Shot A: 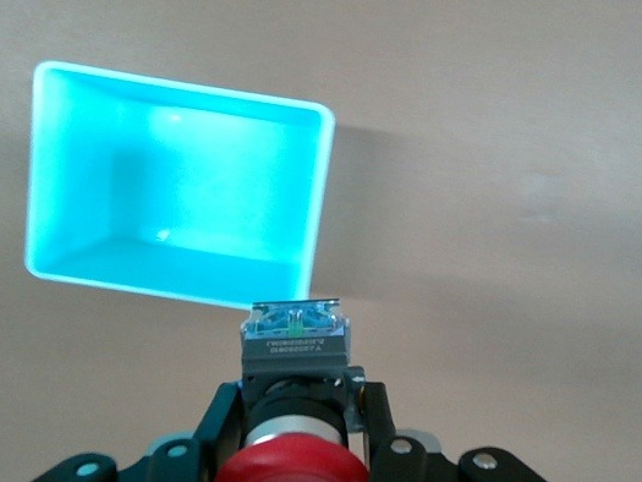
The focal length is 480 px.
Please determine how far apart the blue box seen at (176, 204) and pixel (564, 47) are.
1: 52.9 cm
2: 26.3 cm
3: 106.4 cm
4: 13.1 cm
2: 26.3 cm

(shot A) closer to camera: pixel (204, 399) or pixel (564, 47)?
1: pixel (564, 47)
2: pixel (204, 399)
1: pixel (564, 47)

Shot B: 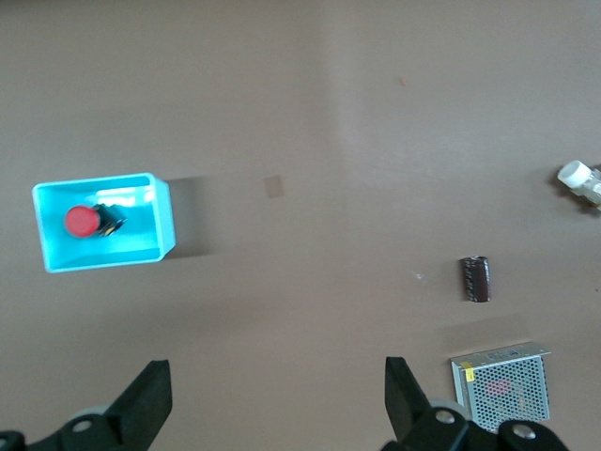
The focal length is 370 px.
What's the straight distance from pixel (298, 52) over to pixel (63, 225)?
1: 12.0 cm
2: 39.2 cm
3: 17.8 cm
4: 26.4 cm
2: 39.2 cm

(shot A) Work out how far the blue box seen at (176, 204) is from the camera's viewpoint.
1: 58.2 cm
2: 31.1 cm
2: 31.1 cm

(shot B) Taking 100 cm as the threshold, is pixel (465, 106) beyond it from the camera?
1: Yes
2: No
2: No

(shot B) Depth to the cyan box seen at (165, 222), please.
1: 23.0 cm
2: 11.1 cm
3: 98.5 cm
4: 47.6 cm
4: 47.6 cm

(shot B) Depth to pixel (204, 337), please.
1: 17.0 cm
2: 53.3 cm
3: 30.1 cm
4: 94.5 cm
2: 53.3 cm

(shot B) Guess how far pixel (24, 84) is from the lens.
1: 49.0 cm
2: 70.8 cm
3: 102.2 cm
1: 49.0 cm

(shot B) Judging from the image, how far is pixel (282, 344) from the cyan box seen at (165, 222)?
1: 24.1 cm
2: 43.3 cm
1: 24.1 cm

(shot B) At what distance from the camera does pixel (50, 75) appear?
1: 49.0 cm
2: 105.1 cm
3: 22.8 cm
1: 49.0 cm

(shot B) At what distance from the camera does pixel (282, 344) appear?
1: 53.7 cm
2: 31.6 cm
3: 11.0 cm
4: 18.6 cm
1: 53.7 cm

